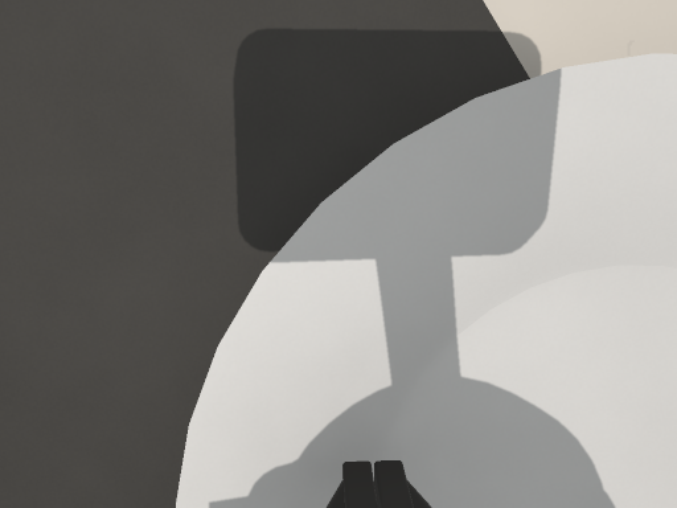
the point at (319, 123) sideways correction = left 0.012 meters
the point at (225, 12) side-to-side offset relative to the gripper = left 0.033 meters
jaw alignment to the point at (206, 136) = left 0.039 meters, then up 0.082 meters
